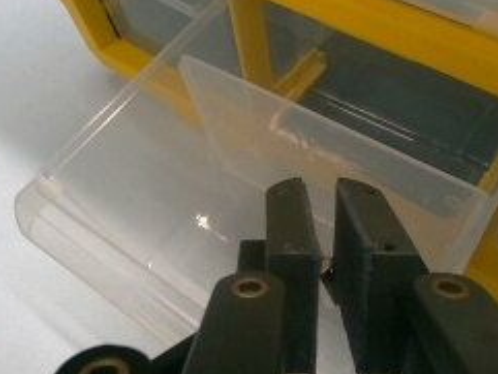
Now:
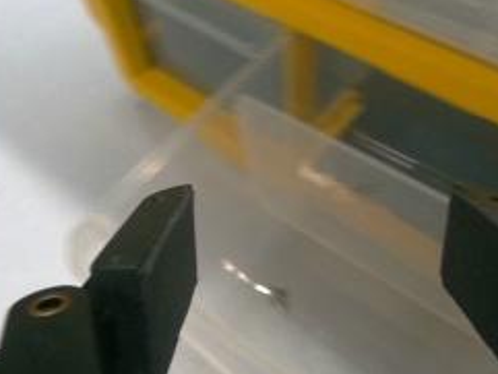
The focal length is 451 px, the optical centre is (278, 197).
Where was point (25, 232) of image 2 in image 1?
[3, 208]
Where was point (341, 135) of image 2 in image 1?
[303, 93]
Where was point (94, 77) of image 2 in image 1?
[65, 53]
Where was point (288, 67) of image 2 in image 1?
[234, 26]
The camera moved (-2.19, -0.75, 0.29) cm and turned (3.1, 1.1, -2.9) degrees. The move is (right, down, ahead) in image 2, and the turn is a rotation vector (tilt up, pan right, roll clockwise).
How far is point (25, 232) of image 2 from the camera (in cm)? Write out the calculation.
Match in image 1: (3, 208)
Lens distortion: small
Without the rotation = (3, 208) rotated by (-3.1, -1.1, 2.9) degrees = (-10, 218)
Shift in x = -10 - 25 = -35 px
Pixels from centre = -10 - 278 = -288 px
Depth = (focal length * move right - pixels from centre * move ahead) / shift = (451 * (-2.19) - (-288) * 0.29) / (-35) = (-987.69 - (-83.52)) / (-35) = -904.17 / (-35) = 25.8 cm
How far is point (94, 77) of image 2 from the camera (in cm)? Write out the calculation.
Match in image 1: (65, 53)
Lens distortion: small
Without the rotation = (65, 53) rotated by (-3.1, -1.1, 2.9) degrees = (65, 68)
Shift in x = 65 - 94 = -29 px
Pixels from centre = 65 - 278 = -213 px
Depth = (focal length * move right - pixels from centre * move ahead) / shift = (451 * (-2.19) - (-213) * 0.29) / (-29) = (-987.69 - (-61.77)) / (-29) = -925.92 / (-29) = 31.9 cm
